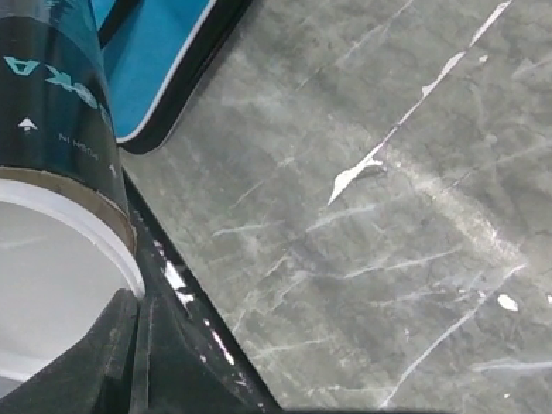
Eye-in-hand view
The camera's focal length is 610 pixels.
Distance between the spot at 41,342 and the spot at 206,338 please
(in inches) Straight line: 8.4 in.
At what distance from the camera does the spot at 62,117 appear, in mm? Maybe 144 mm.
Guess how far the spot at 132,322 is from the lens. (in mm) Around 115 mm.
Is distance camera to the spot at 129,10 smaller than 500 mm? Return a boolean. true
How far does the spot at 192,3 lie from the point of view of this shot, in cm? About 33.4 cm.
